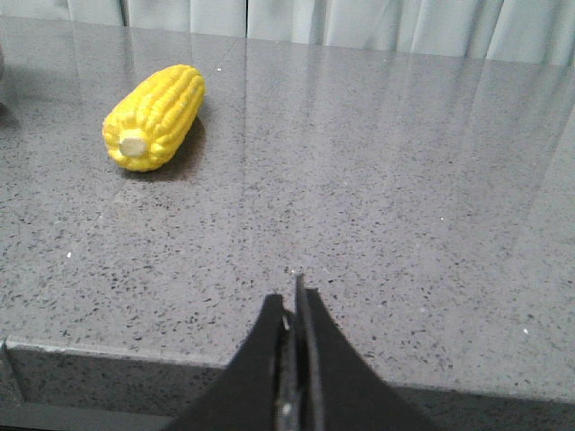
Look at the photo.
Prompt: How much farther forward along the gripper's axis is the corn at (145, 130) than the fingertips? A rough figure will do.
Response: About 7 in

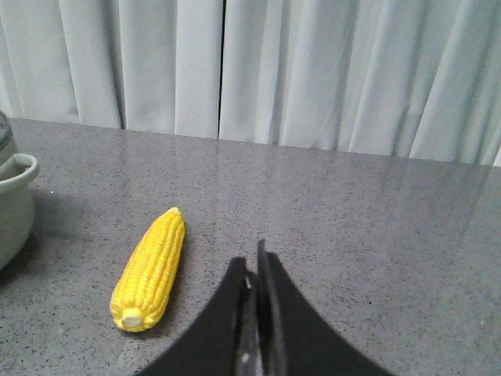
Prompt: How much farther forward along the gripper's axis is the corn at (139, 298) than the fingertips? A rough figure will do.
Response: About 7 in

